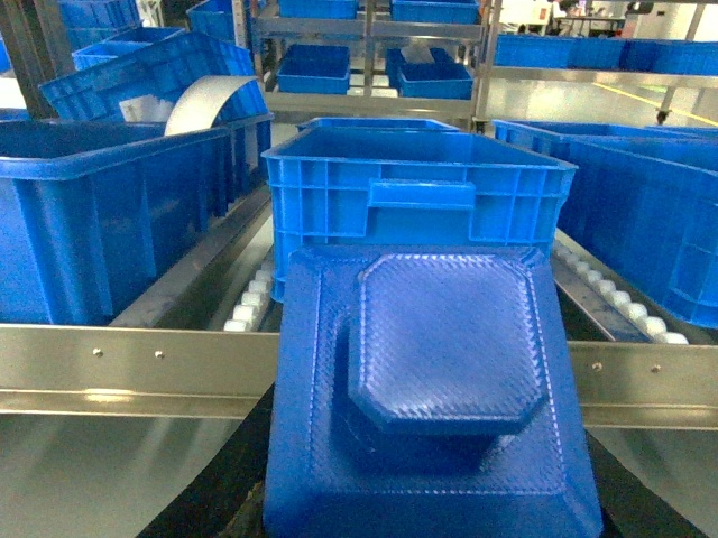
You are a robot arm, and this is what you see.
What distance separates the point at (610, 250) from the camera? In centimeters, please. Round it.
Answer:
Depth: 66 cm.
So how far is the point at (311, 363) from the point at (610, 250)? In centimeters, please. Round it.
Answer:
My estimate is 70 cm.
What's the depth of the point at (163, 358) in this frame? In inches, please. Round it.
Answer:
17 in or so.
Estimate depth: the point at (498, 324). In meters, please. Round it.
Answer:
It's about 0.06 m away.
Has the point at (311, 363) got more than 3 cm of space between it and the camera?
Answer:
Yes
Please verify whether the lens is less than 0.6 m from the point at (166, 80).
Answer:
No
